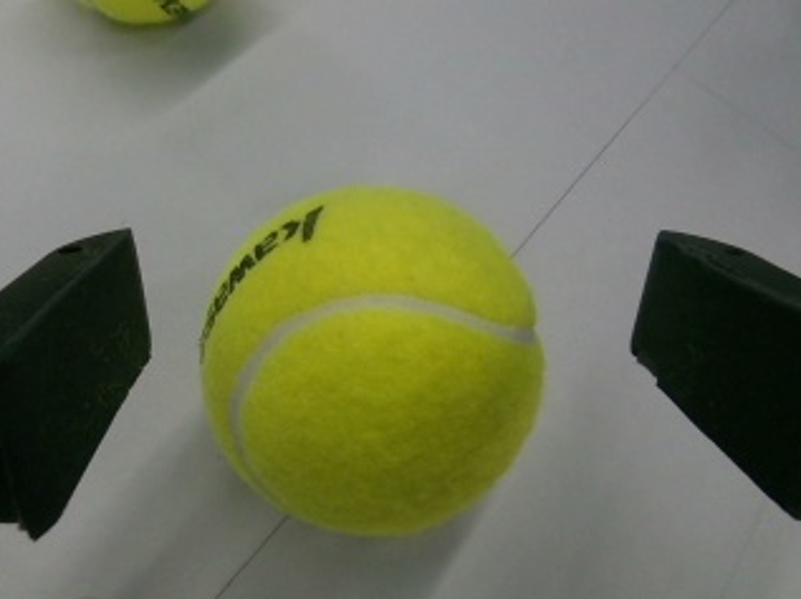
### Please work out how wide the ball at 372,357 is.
~0.058 m

